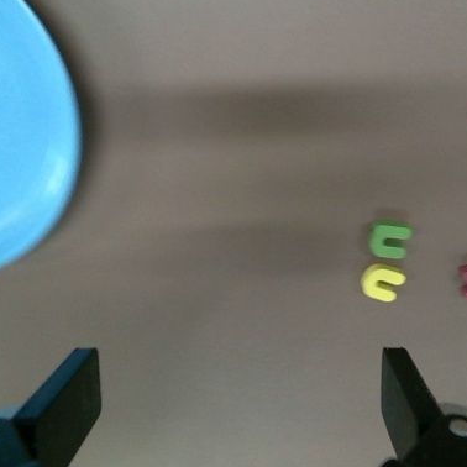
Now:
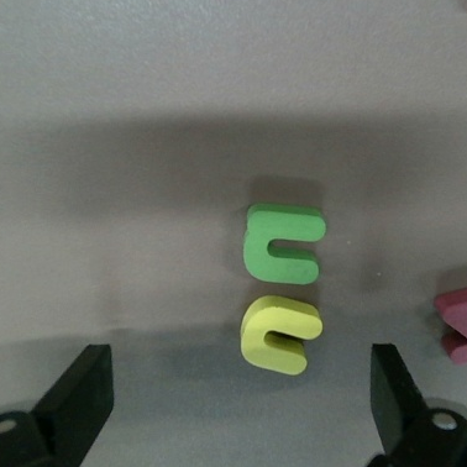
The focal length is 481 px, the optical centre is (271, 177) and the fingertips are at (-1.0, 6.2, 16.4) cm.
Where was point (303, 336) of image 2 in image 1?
[394, 283]
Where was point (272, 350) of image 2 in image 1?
[378, 289]
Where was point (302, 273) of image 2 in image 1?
[397, 253]
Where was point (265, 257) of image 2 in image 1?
[381, 246]
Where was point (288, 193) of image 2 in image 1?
[393, 215]
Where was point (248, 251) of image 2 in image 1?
[373, 243]
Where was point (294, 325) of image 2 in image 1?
[391, 278]
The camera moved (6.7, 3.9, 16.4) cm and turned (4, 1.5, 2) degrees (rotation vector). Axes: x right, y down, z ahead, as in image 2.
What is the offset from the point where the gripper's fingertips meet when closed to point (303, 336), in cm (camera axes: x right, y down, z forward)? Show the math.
In image 1: (394, 283)
Lens distortion: small
Corrected for the turn = (394, 283) rotated by (-4, -1.5, -2) degrees = (387, 314)
Shift in x = 387 - 303 = 84 px
Pixels from centre = 387 - 271 = 116 px
Depth = (focal length * move right - pixels from centre * move ahead) / shift = (481 * 6.7 - 116 * 16.4) / 84 = (3222.7 - 1902.4) / 84 = 1320.3 / 84 = 15.7 cm
Right of the camera = (x - centre x) * depth / focal length = (303 - 271) * 15.7 / 481 = 1.0 cm
Down from the camera = (y - centre y) * depth / focal length = (336 - 177) * 15.7 / 481 = 5.2 cm
Offset = (right, down, depth) - fingertips = (1.0, 5.2, 15.7) - (-1.0, 6.2, 16.4) = (2.0, -1.0, -0.7) cm
Between the fingers? maybe
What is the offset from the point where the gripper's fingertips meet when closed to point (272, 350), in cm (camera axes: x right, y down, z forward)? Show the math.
In image 1: (378, 289)
Lens distortion: small
Corrected for the turn = (378, 289) rotated by (-4, -1.5, -2) degrees = (371, 321)
Shift in x = 371 - 272 = 99 px
Pixels from centre = 371 - 271 = 100 px
Depth = (focal length * move right - pixels from centre * move ahead) / shift = (481 * 6.7 - 100 * 16.4) / 99 = (3222.7 - 1640) / 99 = 1582.7 / 99 = 16.0 cm
Right of the camera = (x - centre x) * depth / focal length = (272 - 271) * 16.0 / 481 = 0.0 cm
Down from the camera = (y - centre y) * depth / focal length = (350 - 177) * 16.0 / 481 = 5.8 cm
Offset = (right, down, depth) - fingertips = (0.0, 5.8, 16.0) - (-1.0, 6.2, 16.4) = (1.0, -0.4, -0.4) cm
Between the fingers? yes
